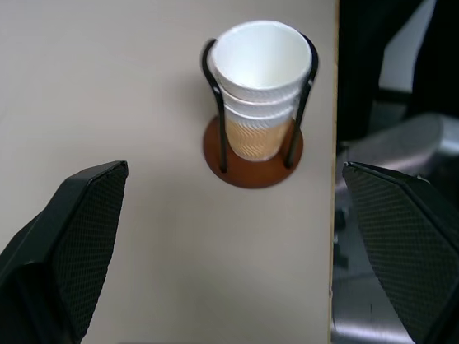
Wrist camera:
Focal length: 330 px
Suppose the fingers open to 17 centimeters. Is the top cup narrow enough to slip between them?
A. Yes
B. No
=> A.
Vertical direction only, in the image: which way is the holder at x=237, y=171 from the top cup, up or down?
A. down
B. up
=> A.
